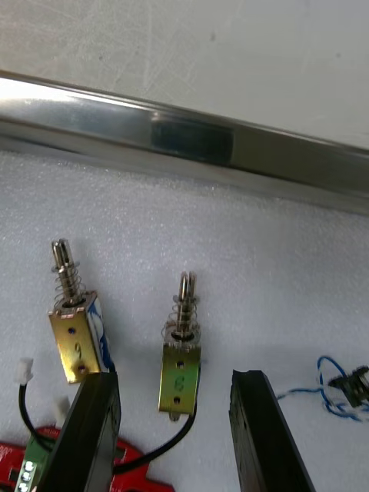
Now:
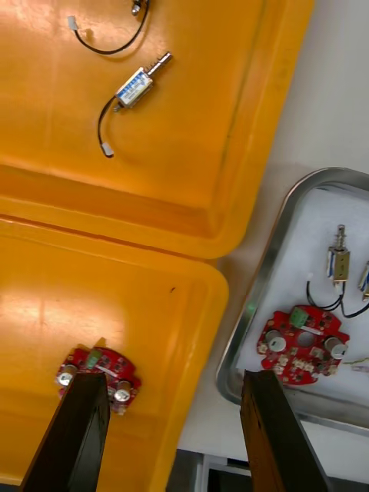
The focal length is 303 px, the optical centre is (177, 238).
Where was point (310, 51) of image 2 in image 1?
out of view
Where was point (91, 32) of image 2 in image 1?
out of view
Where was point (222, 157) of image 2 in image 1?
out of view
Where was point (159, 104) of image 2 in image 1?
out of view
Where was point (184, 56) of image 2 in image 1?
out of view
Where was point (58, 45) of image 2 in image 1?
out of view
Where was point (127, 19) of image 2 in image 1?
out of view
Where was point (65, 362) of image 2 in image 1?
out of view
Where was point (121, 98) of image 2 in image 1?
out of view
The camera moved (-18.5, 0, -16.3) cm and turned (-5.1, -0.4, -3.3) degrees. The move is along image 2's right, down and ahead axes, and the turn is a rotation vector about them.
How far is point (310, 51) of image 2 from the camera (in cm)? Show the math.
Match in image 1: out of view, so can't triangulate
Estimated depth ≈ 23.4 cm
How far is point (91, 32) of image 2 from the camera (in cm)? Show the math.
Match in image 1: out of view, so can't triangulate
Estimated depth ≈ 23.3 cm
